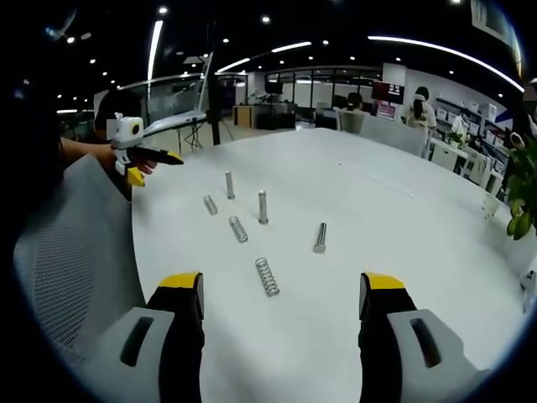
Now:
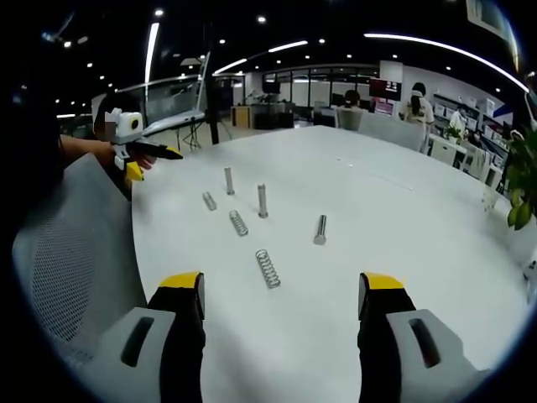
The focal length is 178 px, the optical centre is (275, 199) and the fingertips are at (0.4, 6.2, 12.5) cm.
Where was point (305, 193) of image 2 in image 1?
[306, 198]
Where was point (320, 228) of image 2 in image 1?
[319, 237]
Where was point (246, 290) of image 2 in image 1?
[245, 298]
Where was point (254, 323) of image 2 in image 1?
[253, 330]
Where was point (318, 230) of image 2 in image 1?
[318, 239]
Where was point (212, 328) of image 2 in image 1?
[211, 330]
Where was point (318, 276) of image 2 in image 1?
[317, 284]
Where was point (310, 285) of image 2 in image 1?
[309, 294]
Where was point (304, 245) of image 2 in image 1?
[304, 253]
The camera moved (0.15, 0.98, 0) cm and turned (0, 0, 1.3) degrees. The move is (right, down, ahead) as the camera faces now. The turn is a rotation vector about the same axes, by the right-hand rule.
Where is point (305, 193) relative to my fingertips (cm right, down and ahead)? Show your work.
Same point in image 1: (306, 198)
Lens distortion: small
With the camera's turn undone = (306, 198) rotated by (0, 0, -1.3) degrees = (306, 197)
Shift in y = 197 - 193 = 4 px, too small to triangulate
Depth by eye ≈ 37.0 cm
Right of the camera ≈ 6.4 cm
Down from the camera ≈ -1.2 cm
Offset = (right, down, depth) - fingertips = (6.4, -1.2, 37.0) - (0.4, 6.2, 12.5) = (6.0, -7.4, 24.5) cm
Between the fingers? no
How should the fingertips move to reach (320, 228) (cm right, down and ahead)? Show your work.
Same point in image 1: (319, 237)
Lens distortion: small
With the camera's turn undone = (319, 237) rotated by (0, 0, -1.3) degrees = (320, 236)
Shift in y = 236 - 228 = 8 px, too small to triangulate
Depth by eye ≈ 25.8 cm
Right of the camera ≈ 6.7 cm
Down from the camera ≈ 4.4 cm
Offset = (right, down, depth) - fingertips = (6.7, 4.4, 25.8) - (0.4, 6.2, 12.5) = (6.3, -1.8, 13.3) cm
Between the fingers? no
